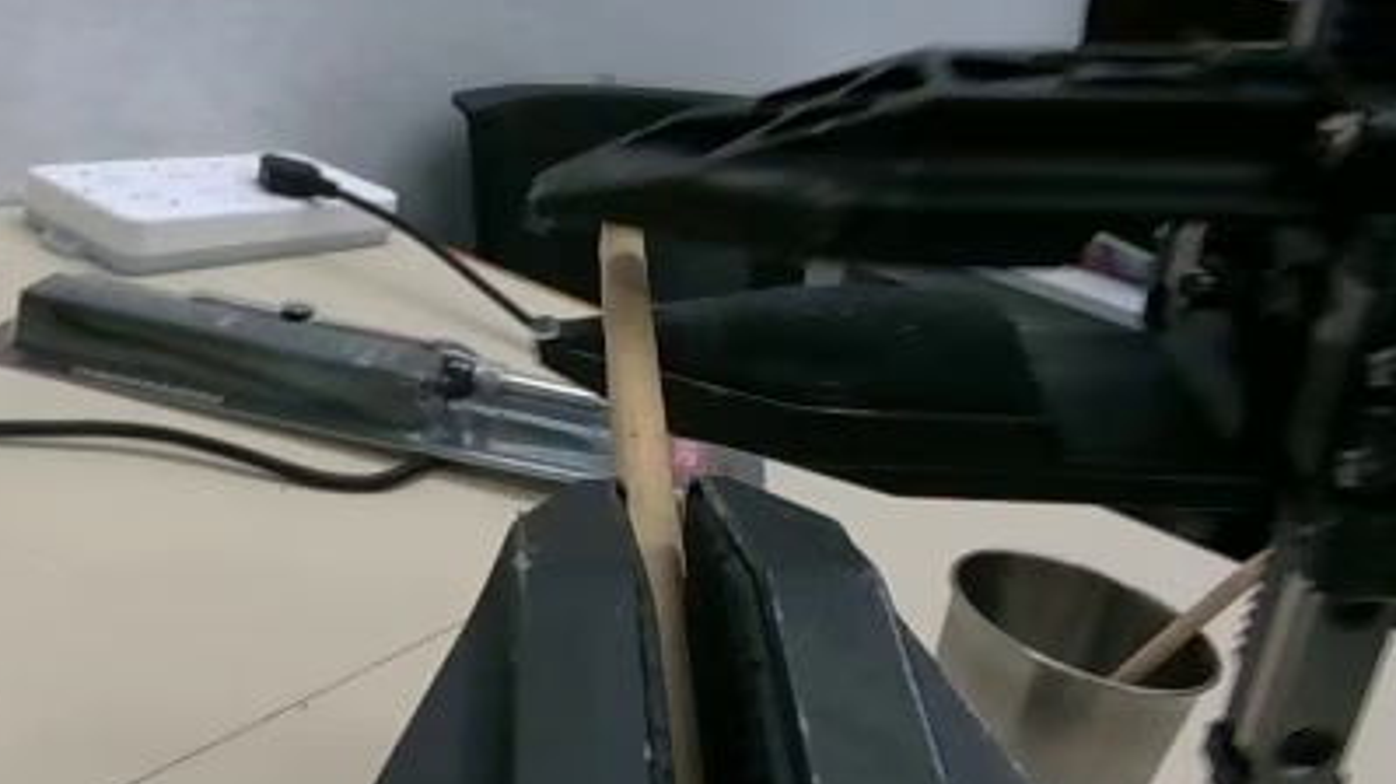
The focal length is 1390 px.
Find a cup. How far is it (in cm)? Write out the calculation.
Location: (1016, 666)
Edge pixels: (945, 624), (1162, 758)
Size in the image = √((1162 − 945)² + (758 − 624)²) = 255 px
True size ≈ 5.6 cm
Distance = focal length × true size ÷ size in the image = 1390 × 5.6 ÷ 255 = 30.5 cm
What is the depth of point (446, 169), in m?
0.957
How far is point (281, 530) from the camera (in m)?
0.453
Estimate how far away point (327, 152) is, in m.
0.878
